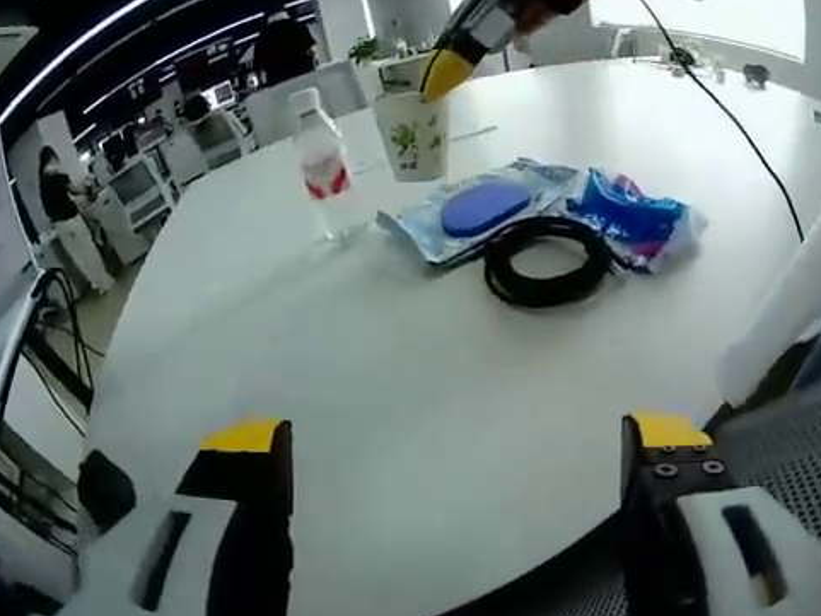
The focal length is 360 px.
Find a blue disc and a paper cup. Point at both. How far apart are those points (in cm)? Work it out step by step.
Blue disc: pixel (489, 203), depth: about 38.6 cm
Paper cup: pixel (413, 127), depth: about 29.0 cm
Difference across the image: about 8.8 cm
Depth difference = 38.6 - 29.0 = 9.6 cm
Straight-line distance = sqrt(difference across the image^2 + depth difference^2) = sqrt(8.8^2 + 9.6^2) = 13.0 cm
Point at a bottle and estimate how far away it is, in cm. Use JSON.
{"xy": [318, 140], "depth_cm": 32.5}
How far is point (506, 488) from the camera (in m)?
0.17
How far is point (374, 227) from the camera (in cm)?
41.6
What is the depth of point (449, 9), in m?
3.88
